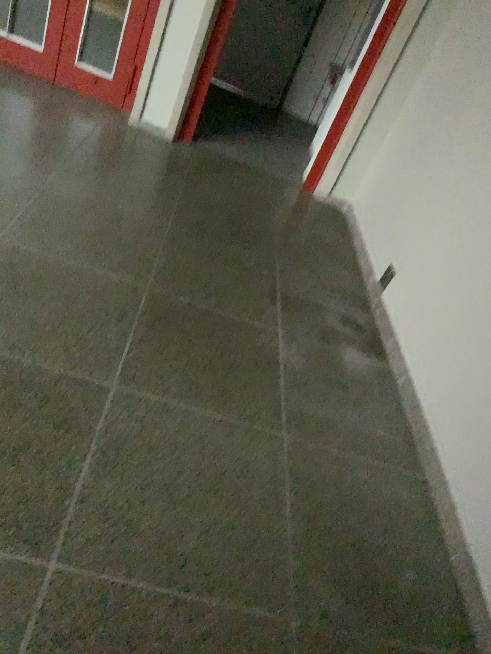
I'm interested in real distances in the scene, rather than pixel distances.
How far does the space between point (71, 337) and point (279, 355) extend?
0.91m

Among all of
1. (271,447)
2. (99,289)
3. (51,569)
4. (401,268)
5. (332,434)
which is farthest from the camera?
(401,268)

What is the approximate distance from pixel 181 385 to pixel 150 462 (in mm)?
393

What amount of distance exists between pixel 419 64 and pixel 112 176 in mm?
2270

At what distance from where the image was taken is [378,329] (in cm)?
296

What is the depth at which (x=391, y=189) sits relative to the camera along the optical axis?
12.0 ft

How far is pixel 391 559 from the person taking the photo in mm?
1789

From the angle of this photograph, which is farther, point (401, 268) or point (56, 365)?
point (401, 268)

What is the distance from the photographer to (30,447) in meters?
1.62

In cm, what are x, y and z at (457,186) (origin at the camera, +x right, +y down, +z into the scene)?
(110, -69, 278)

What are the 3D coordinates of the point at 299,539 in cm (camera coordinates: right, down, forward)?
(17, 70, 172)

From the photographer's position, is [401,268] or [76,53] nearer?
[401,268]

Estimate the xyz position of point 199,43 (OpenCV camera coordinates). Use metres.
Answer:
(-0.32, -1.95, 3.81)

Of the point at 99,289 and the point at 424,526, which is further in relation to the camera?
the point at 99,289

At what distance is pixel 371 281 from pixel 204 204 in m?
1.16

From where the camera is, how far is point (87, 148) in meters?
3.46

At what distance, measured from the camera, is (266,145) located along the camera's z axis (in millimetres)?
4922

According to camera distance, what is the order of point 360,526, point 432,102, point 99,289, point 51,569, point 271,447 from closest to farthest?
point 51,569
point 360,526
point 271,447
point 99,289
point 432,102

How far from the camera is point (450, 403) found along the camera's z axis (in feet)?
7.37

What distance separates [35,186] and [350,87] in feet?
8.04

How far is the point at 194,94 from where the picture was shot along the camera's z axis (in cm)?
405

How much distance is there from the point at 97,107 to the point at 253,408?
299 cm

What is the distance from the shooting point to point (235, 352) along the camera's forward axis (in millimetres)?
2357
